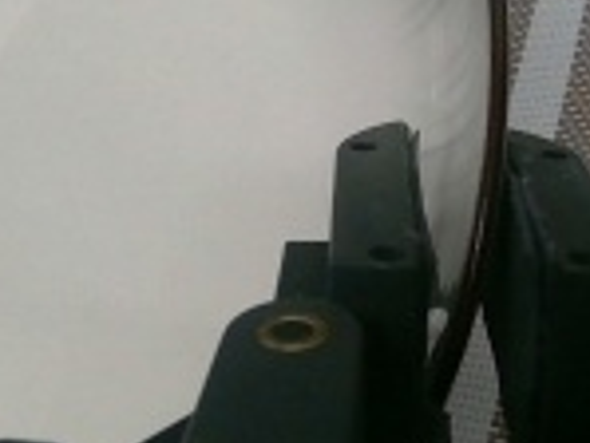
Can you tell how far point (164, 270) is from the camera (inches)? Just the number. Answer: 6.1
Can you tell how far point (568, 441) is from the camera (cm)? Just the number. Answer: 7.6
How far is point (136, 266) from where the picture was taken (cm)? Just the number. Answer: 15.9
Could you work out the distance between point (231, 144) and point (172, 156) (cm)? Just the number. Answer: 1.4
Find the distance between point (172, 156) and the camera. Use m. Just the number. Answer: 0.159
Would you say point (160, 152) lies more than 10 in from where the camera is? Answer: no
